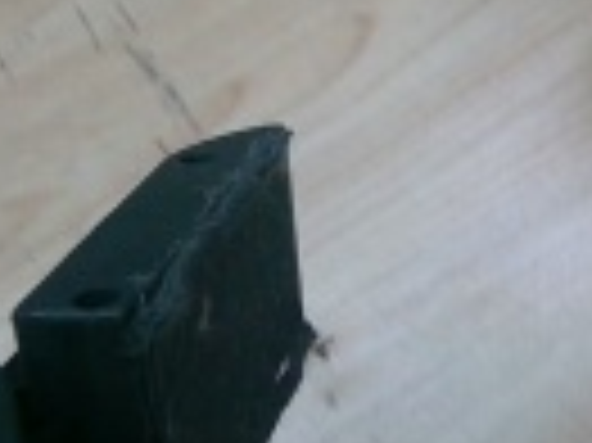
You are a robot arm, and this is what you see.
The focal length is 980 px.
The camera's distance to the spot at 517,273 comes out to 0.19m.
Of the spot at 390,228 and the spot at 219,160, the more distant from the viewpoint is the spot at 390,228.
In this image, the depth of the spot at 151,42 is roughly 0.24m.
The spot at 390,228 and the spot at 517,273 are 0.03m apart.
